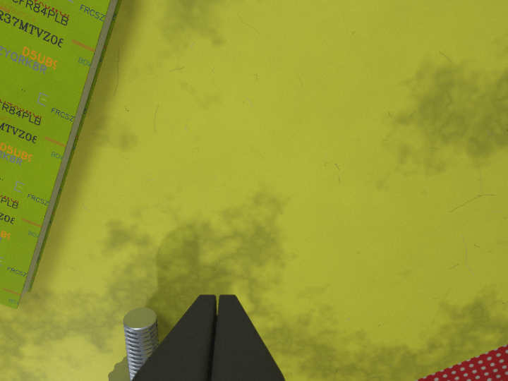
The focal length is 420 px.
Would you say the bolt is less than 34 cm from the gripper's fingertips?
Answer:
yep
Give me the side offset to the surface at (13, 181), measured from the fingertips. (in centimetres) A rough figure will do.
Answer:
12 cm left or so.
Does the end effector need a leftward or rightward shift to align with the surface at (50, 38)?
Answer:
Hmm, left.
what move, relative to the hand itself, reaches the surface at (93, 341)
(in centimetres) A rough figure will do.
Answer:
Head 10 cm left, 13 cm down and 11 cm forward.
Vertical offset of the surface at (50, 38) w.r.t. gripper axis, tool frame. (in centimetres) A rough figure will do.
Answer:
7 cm up.
